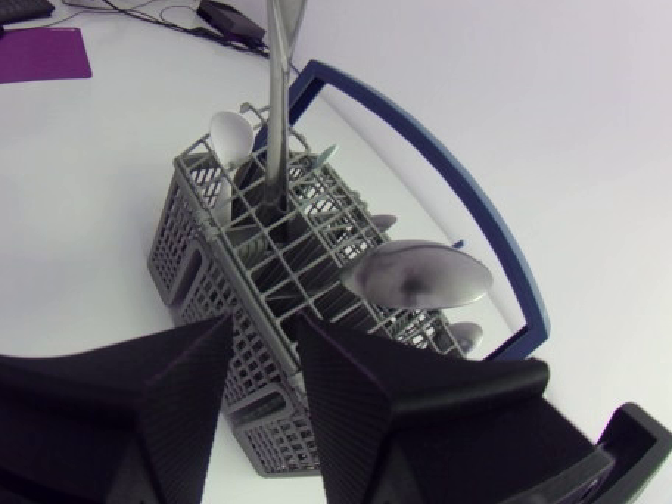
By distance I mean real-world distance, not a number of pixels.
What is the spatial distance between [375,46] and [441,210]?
0.405m

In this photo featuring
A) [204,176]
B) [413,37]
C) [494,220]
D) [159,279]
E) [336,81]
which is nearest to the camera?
[494,220]

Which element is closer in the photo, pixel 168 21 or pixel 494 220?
pixel 494 220

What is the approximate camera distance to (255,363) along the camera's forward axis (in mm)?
177

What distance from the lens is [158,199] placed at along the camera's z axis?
0.309 metres

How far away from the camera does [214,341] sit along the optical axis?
0.082 meters

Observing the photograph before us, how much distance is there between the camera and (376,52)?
2.230 ft

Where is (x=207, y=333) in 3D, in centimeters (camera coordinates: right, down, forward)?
(-3.1, 2.1, 7.7)

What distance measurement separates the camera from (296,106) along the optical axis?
0.214 meters

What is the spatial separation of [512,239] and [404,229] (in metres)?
0.438

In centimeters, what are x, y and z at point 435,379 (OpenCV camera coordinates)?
(1.7, 2.0, 5.0)

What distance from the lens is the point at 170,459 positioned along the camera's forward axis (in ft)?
0.160

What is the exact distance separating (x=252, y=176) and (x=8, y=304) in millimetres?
213

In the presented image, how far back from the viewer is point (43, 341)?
16.5cm

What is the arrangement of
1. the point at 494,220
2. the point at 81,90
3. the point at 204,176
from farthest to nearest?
1. the point at 81,90
2. the point at 204,176
3. the point at 494,220

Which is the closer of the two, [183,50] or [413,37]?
[183,50]

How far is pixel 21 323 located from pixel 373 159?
0.676 metres

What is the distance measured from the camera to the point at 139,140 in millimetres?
340

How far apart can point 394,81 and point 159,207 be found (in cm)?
59.3

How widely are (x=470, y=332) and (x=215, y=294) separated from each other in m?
0.173

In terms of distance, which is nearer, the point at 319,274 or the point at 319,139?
the point at 319,274

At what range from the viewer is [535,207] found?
0.564m

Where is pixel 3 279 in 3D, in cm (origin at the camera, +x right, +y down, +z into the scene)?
(-25.1, 2.7, 16.2)
